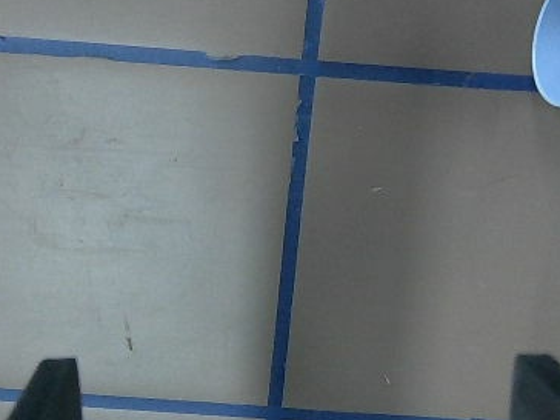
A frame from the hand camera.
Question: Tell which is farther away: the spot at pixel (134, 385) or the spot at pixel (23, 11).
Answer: spot at pixel (134, 385)

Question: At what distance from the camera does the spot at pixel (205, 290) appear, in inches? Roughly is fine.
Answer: 19

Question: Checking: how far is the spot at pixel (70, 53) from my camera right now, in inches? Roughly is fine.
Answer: 17

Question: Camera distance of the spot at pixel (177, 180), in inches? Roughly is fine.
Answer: 18

